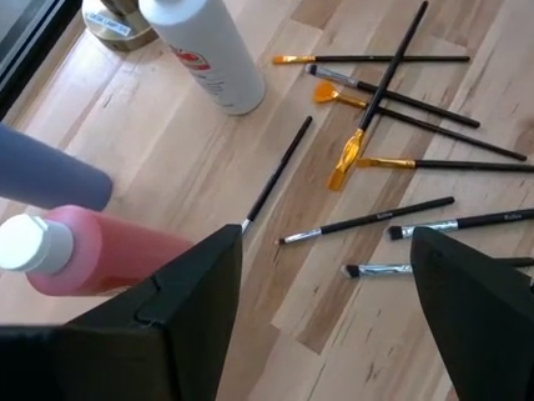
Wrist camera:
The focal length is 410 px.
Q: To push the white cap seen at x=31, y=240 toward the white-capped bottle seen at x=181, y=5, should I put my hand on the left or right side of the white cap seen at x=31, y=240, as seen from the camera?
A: left
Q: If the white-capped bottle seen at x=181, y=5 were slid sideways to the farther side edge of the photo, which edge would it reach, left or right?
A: right
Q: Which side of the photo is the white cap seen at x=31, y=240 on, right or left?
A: left
